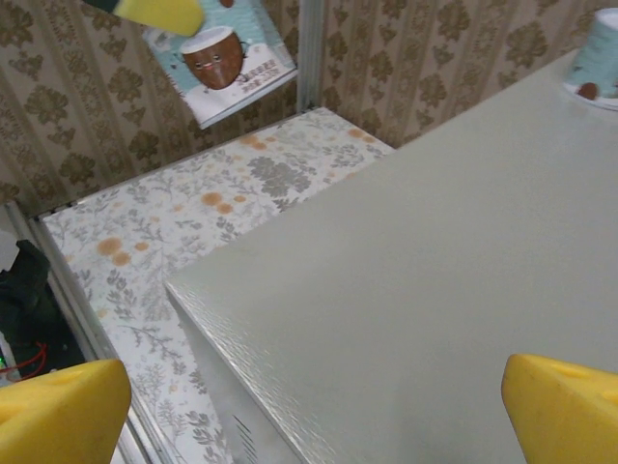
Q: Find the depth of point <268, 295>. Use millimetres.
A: 184 millimetres
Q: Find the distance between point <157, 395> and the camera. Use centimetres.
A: 48.3 centimetres
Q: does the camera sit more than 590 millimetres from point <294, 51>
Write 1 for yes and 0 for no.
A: 1
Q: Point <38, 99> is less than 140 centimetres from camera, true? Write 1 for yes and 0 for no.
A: 1
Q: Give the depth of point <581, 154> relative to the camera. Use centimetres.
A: 28.9 centimetres
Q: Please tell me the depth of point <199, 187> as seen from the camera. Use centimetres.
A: 77.0 centimetres
